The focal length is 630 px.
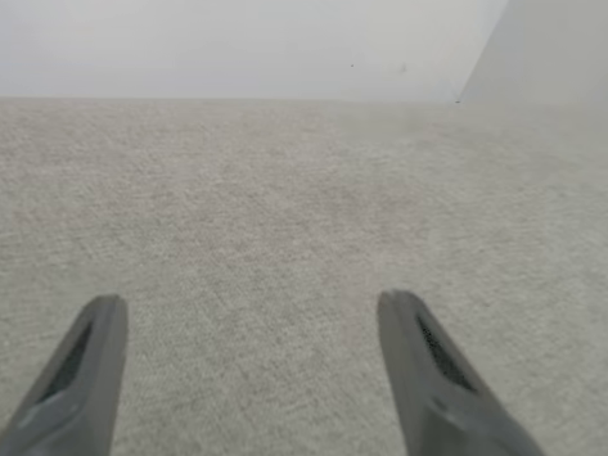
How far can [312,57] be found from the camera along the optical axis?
50.5 cm

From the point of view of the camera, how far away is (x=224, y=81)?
1.539 feet

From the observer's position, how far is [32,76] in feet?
1.24

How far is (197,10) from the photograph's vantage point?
1.364 feet

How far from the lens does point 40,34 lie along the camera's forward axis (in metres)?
0.36
